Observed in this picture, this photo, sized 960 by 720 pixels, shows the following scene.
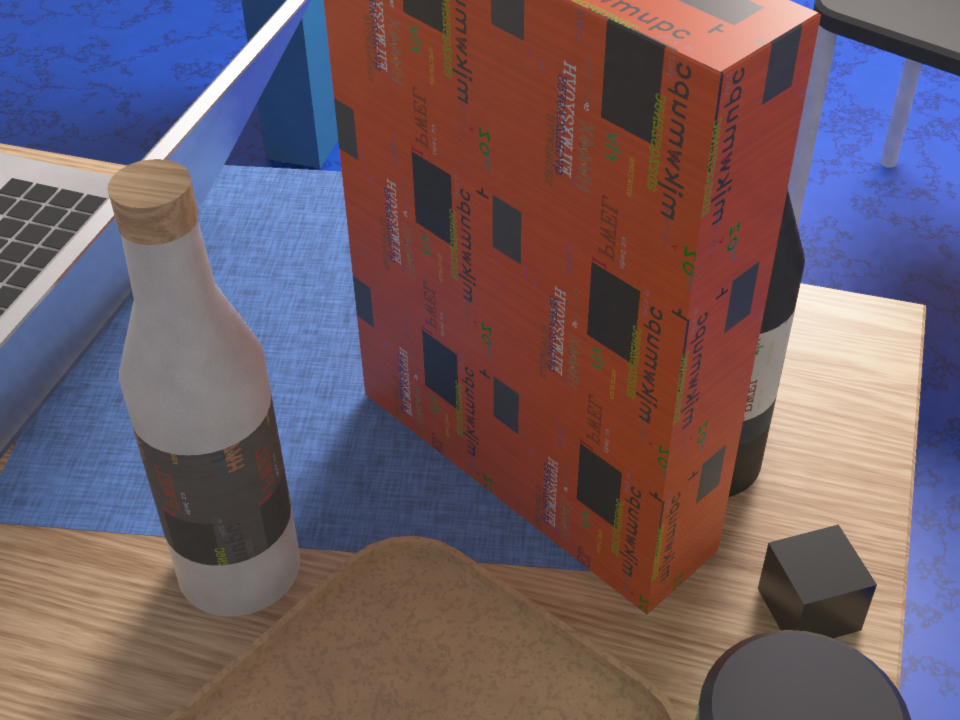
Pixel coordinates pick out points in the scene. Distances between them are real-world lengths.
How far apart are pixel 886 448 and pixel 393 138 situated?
31.6 centimetres

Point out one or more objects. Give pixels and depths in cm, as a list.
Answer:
- cube [816, 583]: 57.6 cm

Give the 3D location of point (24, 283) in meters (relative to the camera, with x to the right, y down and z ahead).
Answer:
(-0.272, -0.046, 0.766)

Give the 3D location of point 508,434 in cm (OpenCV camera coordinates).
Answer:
(1.4, 3.6, 61.7)

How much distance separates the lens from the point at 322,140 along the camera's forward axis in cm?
215.9

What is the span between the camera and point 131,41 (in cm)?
248.7

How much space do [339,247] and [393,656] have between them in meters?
0.305

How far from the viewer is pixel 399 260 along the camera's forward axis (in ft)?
2.001

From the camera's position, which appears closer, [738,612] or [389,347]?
[738,612]

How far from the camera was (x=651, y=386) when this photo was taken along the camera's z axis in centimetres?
51.2

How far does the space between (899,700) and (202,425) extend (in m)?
0.284

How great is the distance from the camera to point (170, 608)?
0.613 meters

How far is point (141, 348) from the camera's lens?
505 millimetres

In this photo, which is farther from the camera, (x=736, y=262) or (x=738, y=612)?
(x=738, y=612)

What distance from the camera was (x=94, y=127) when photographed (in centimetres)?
227.6

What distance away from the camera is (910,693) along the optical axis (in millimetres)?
1444

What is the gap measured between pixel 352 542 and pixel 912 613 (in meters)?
1.074
